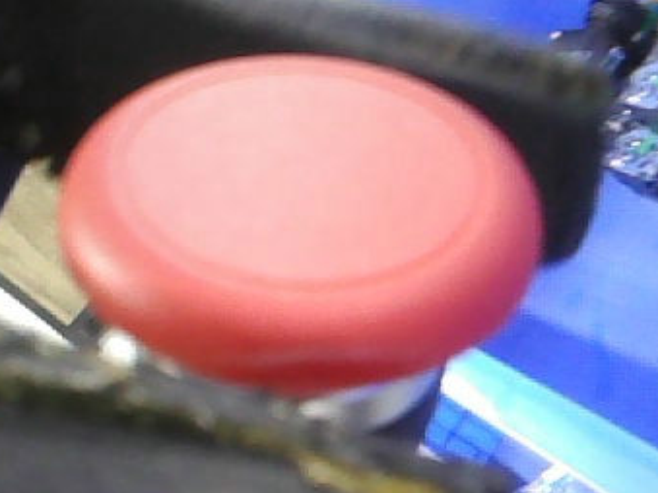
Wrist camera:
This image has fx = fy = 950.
the red button at pixel <303, 226> real width: 27 mm
the red button at pixel <303, 226> end-to-end length: 38 mm
